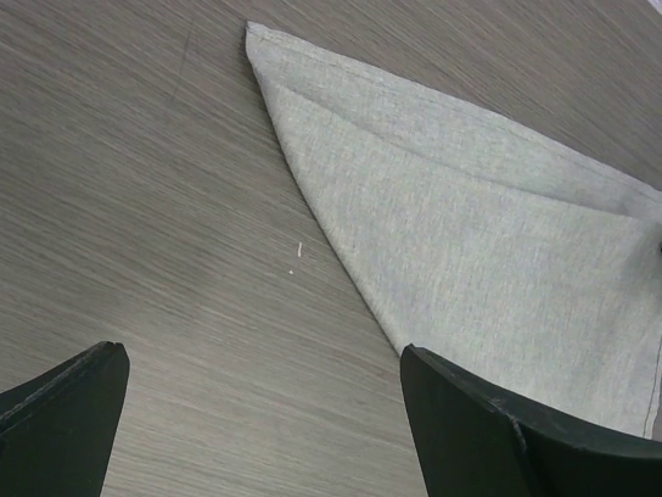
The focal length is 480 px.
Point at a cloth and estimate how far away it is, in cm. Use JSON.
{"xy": [489, 244], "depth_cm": 40.6}
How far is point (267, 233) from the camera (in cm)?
33.9
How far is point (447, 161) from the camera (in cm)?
38.6
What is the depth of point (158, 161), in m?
0.310
